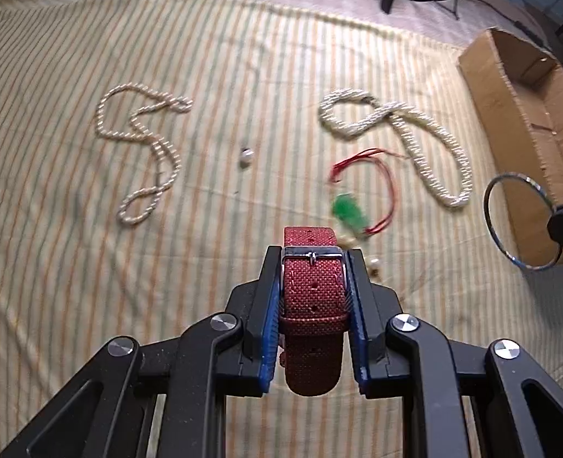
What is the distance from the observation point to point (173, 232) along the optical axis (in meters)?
0.21

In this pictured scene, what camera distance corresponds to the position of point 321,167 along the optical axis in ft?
0.80

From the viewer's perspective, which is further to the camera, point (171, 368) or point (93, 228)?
point (93, 228)

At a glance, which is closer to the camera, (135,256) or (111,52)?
(135,256)

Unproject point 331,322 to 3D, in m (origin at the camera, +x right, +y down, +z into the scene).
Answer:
(0.014, 0.029, 0.099)

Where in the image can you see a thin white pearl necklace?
(176,163)

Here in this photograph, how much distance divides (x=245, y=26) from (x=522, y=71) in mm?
362

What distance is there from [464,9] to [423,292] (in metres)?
0.45

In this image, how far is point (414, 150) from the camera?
0.26 metres

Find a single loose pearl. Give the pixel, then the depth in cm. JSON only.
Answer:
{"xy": [246, 156], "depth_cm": 23.2}

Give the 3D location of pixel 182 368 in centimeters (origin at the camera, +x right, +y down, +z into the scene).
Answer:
(-2.3, 3.2, 7.1)

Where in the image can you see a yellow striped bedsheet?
(10,265)

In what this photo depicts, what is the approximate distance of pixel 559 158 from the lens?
1.053ft

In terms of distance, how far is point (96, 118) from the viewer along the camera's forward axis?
213mm

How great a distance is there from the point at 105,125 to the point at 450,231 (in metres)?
0.28

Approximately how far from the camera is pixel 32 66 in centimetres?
20.7

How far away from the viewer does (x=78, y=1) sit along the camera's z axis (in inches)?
9.09

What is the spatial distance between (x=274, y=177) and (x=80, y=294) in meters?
0.15

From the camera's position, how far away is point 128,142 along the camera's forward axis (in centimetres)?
21.6

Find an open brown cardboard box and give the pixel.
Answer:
(535, 134)

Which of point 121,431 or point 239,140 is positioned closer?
point 121,431

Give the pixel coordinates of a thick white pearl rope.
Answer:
[414,152]
